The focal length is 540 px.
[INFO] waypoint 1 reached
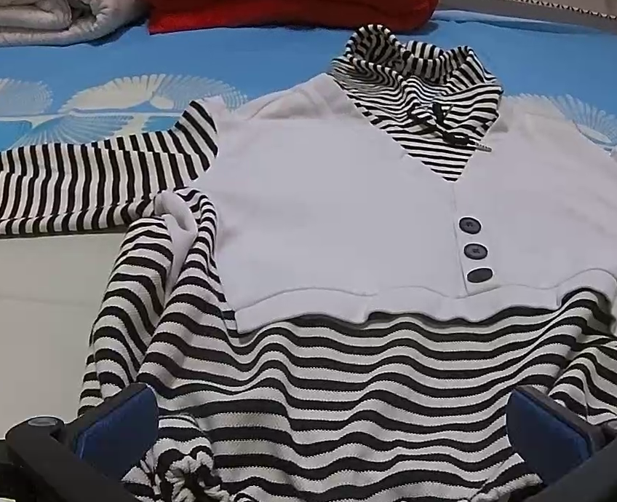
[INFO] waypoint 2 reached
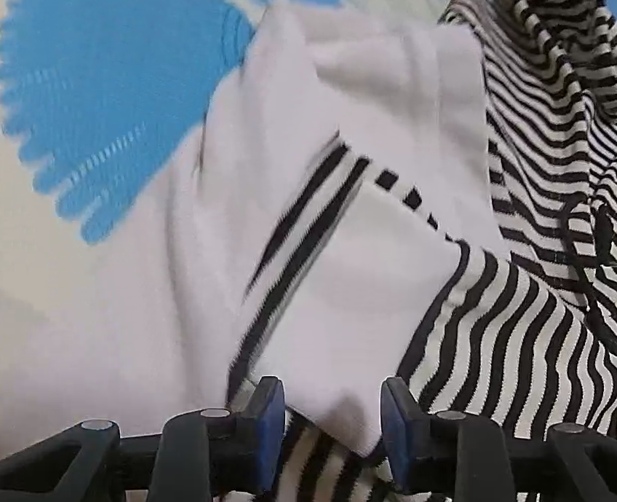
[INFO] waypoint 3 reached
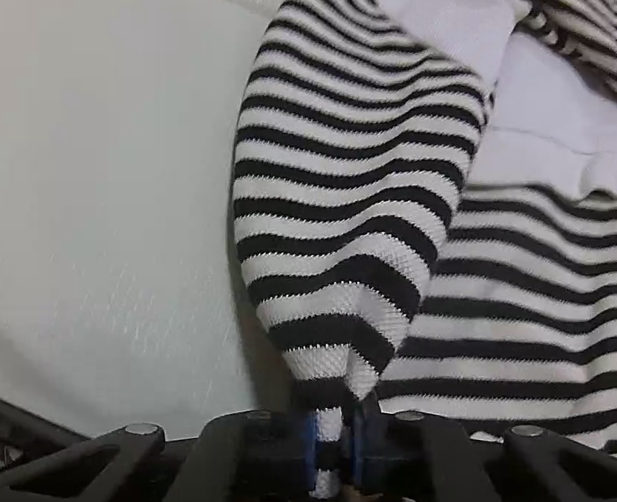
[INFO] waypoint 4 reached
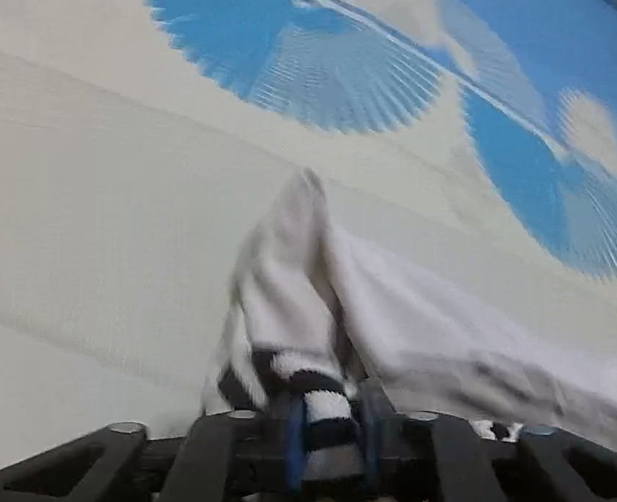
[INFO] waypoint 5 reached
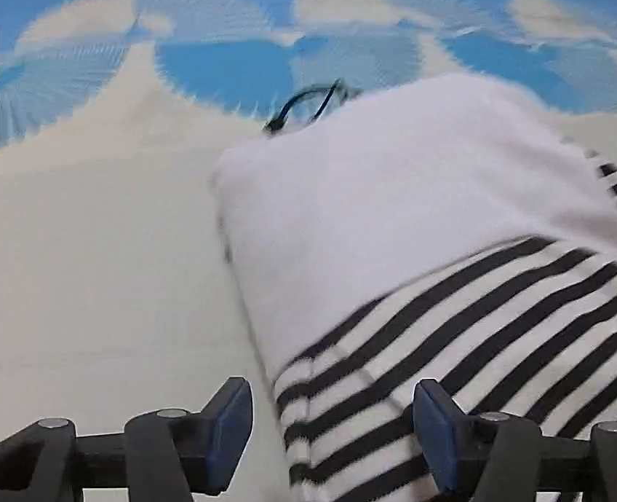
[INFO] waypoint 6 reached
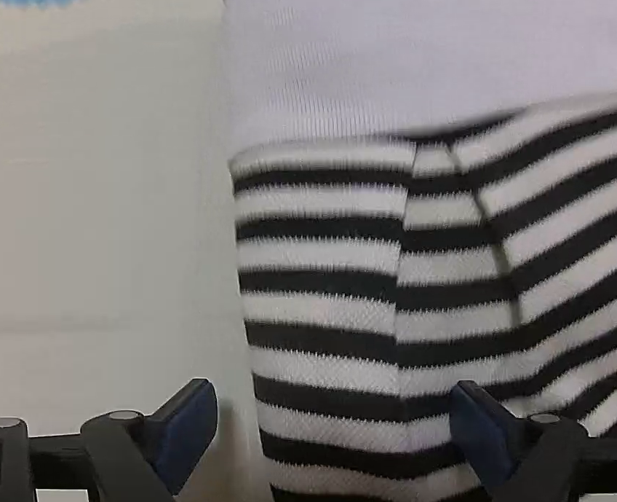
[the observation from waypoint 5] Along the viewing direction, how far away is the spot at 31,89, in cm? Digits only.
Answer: 41.9
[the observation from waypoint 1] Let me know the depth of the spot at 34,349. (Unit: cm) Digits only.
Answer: 36.6
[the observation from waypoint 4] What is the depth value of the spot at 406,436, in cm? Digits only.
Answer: 10.3
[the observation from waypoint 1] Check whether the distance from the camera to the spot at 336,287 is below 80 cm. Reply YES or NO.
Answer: YES
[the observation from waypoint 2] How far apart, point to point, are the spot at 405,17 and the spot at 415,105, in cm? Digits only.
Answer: 9.2
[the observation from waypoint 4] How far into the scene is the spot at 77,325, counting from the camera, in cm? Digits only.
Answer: 22.1
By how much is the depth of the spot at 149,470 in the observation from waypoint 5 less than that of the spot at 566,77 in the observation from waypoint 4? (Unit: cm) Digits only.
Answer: 50.5
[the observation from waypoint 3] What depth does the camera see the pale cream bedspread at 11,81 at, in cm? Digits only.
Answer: 18.1
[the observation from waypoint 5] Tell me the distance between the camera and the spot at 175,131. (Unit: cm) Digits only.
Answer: 38.4
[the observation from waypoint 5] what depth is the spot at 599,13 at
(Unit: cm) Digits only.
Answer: 67.6
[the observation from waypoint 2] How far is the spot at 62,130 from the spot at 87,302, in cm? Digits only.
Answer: 7.6
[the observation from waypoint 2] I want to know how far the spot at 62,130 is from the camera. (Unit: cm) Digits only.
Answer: 21.2
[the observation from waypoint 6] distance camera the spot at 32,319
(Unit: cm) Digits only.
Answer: 19.8
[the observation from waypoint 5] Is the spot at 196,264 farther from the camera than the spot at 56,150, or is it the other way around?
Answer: spot at 56,150
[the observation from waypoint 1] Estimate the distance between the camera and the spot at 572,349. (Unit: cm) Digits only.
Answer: 32.6
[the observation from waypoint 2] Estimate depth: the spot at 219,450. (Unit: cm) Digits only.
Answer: 9.8
